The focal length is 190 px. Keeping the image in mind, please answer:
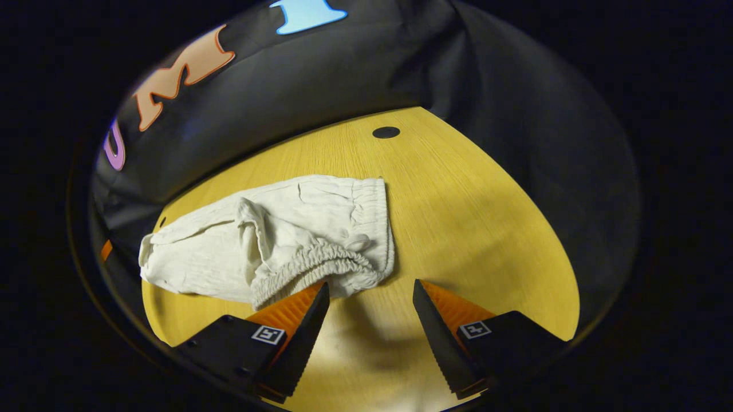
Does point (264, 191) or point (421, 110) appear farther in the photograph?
point (421, 110)

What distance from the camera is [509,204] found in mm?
185

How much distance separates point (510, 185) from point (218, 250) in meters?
0.453

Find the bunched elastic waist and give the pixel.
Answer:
(317,265)

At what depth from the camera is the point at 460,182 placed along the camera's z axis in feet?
0.726

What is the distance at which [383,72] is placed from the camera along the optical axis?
0.936 feet

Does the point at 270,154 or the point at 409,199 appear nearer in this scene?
the point at 409,199

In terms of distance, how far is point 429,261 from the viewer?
169mm

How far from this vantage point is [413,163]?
25.8 cm

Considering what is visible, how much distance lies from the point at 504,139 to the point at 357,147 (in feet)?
1.192

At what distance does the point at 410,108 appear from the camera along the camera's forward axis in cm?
39.0

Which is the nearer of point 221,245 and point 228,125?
point 221,245

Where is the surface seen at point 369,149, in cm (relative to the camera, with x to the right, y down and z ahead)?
(0.4, -11.9, 29.9)

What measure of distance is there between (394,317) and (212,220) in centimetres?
34.6

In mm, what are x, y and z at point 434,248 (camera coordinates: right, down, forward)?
(70, 44, 176)

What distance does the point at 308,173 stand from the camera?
29.0cm

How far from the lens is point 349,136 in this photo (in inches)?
13.44

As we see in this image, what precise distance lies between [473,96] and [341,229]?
0.450 metres
